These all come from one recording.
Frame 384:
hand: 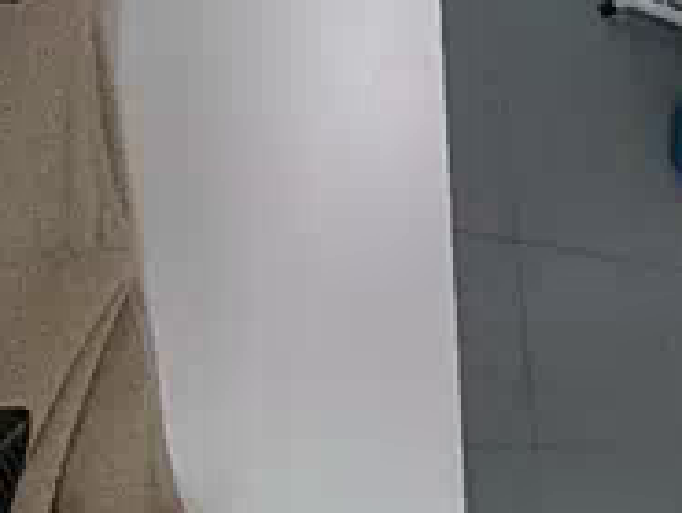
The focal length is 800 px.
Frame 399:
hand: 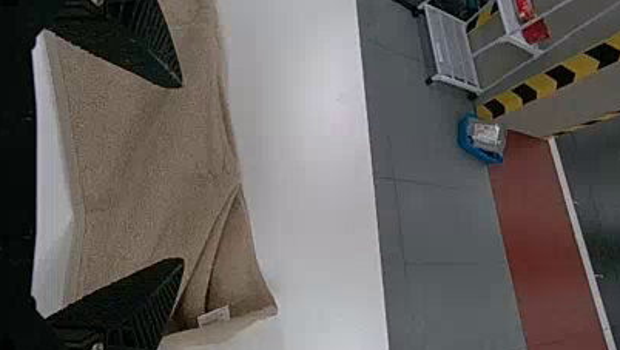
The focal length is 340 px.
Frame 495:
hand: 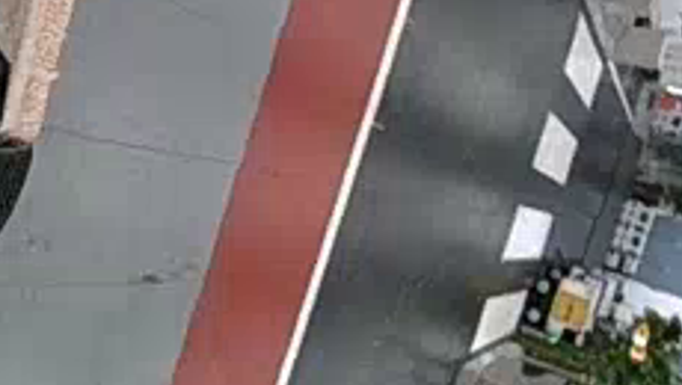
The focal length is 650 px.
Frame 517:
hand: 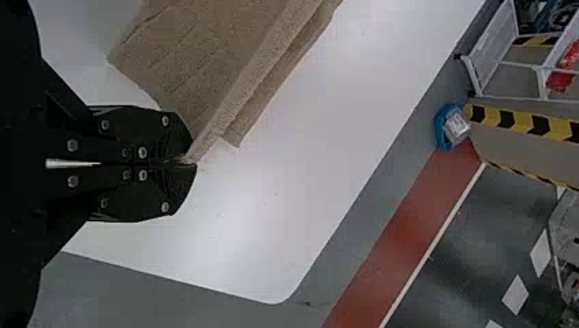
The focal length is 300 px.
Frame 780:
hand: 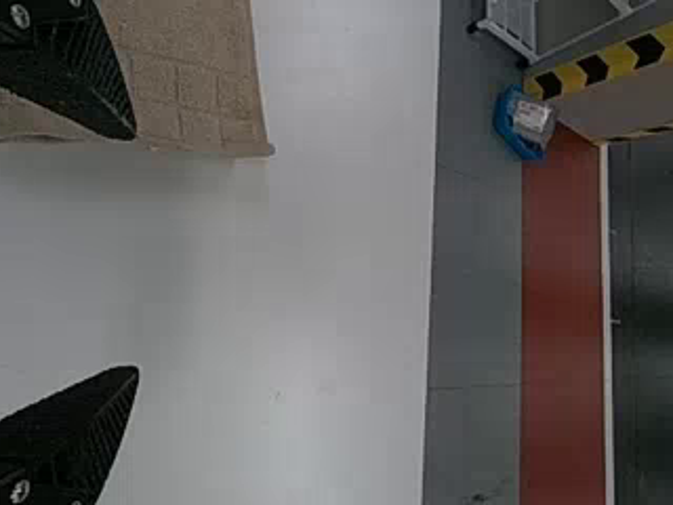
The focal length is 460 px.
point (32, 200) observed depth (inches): 10
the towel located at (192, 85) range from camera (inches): 12
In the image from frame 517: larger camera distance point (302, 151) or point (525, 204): point (525, 204)
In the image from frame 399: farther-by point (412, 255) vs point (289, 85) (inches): 43
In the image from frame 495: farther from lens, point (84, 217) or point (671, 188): point (671, 188)
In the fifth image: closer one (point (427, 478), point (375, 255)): point (375, 255)
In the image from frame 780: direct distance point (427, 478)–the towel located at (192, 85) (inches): 66
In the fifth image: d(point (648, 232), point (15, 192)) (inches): 147
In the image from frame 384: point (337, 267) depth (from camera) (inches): 18
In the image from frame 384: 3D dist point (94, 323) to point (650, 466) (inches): 63
